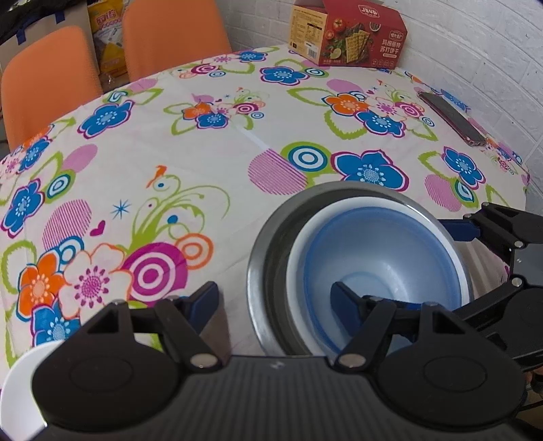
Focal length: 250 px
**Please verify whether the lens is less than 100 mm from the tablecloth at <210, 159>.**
no

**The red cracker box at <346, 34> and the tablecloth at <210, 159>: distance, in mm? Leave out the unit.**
370

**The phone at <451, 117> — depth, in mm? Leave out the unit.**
352

